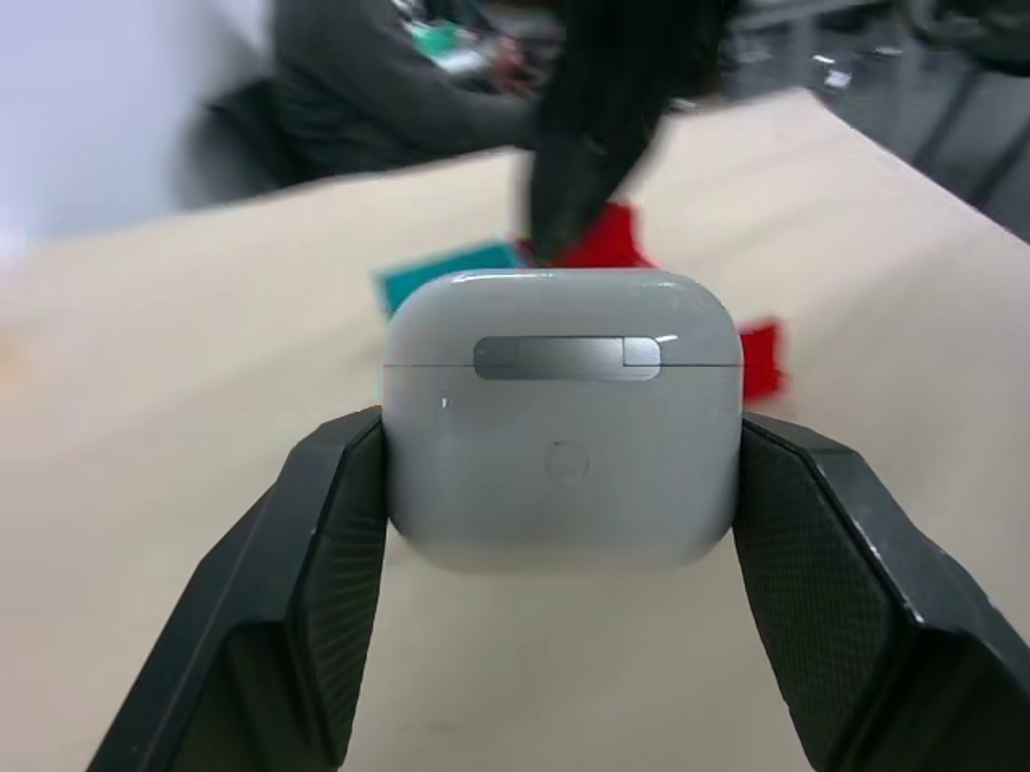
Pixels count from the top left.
estimated width of the white case at (564, 418):
5cm
